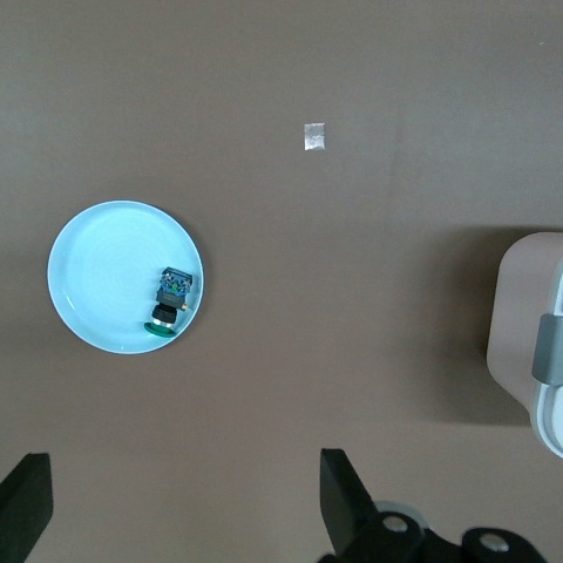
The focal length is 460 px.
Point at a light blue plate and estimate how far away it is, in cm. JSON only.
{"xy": [113, 251], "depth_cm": 54.5}
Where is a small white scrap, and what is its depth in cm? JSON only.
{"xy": [313, 129], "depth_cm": 51.7}
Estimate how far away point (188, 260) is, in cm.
54.5
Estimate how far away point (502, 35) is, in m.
0.494
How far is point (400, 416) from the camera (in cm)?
58.5
